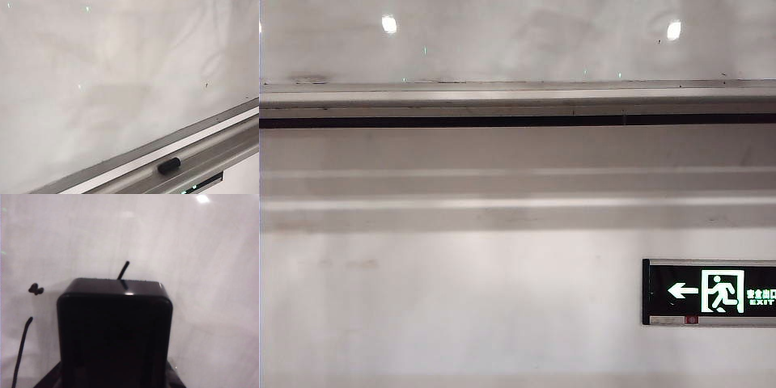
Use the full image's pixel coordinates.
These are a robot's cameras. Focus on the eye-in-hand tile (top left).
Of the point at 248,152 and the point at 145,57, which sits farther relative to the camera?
the point at 248,152

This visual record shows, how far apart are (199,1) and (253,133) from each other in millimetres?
265

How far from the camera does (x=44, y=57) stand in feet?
1.176

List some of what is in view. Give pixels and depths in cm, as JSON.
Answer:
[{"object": "tray", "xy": [192, 168], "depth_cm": 51.4}]

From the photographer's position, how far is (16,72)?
1.135ft

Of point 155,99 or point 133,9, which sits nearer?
point 133,9

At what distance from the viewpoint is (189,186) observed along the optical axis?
0.497 m

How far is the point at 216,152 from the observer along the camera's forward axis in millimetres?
550

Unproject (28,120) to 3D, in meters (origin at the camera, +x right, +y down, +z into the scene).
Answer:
(-0.111, 0.027, 0.375)

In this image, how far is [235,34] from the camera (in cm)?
53.9

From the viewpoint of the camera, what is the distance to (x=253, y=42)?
0.575 metres

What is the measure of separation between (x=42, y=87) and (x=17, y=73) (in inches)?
1.29

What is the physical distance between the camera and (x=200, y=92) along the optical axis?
1.791ft

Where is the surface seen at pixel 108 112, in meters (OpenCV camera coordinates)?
(-0.027, 0.020, 0.442)

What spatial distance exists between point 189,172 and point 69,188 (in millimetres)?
181

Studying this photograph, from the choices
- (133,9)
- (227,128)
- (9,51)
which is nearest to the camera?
(9,51)

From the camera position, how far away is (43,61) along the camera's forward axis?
0.360 metres

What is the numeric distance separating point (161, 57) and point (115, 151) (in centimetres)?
14.6
